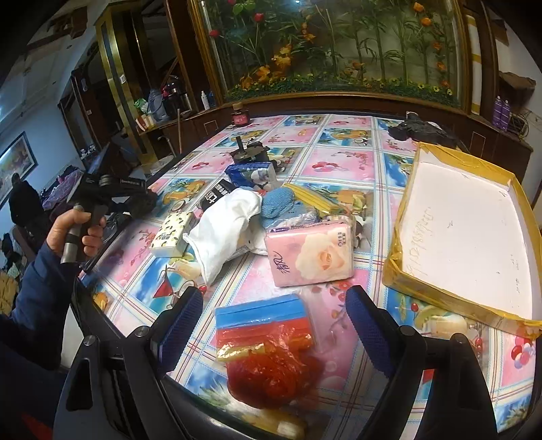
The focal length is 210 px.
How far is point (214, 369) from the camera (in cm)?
16.1
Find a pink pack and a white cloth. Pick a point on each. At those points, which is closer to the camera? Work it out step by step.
Pink pack: pixel (307, 254), depth ≈ 19.2 cm
White cloth: pixel (213, 239), depth ≈ 21.8 cm
Depths: 19.2 < 21.8
Closer to the camera: pink pack
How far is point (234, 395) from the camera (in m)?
0.12
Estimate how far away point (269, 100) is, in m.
1.22
